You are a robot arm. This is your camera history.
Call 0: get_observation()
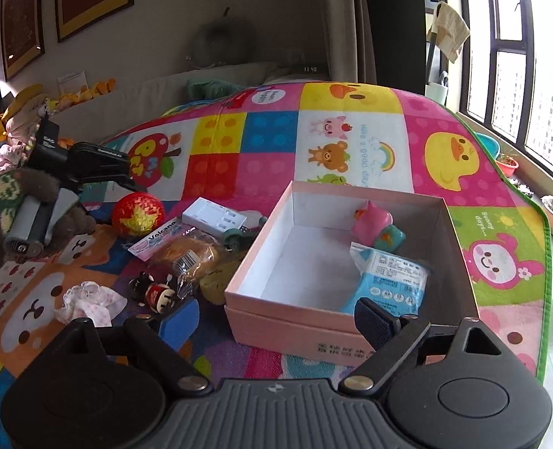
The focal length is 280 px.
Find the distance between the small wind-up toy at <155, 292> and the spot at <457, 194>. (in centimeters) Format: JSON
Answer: {"value_cm": 47.0}
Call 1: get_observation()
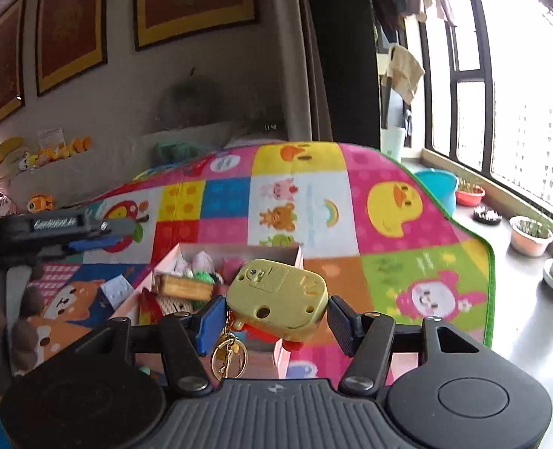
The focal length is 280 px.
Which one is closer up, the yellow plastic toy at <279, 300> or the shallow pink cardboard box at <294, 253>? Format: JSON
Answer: {"value": "yellow plastic toy"}
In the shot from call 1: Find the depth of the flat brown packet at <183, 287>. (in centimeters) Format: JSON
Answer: {"value_cm": 29.6}
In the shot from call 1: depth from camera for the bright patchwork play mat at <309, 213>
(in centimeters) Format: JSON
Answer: {"value_cm": 53.1}
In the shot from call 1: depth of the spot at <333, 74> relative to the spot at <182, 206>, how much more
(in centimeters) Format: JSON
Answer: {"value_cm": 36.1}
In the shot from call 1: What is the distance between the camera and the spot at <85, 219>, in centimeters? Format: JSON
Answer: {"value_cm": 18.6}
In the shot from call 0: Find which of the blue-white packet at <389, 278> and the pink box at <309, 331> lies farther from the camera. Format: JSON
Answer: {"value": "blue-white packet"}
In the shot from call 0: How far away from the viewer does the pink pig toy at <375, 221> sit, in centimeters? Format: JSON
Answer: {"value_cm": 31.6}
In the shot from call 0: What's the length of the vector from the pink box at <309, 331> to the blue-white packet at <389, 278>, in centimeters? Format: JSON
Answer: {"value_cm": 8.8}
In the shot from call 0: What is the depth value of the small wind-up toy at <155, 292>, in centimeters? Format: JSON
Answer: {"value_cm": 26.4}
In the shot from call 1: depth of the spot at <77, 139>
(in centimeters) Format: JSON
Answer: {"value_cm": 134.4}
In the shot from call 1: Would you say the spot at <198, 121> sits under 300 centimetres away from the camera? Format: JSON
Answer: {"value": true}
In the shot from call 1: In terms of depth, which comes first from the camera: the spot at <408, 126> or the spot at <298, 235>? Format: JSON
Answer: {"value": "spot at <298, 235>"}
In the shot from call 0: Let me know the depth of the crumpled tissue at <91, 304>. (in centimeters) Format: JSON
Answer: {"value_cm": 24.7}
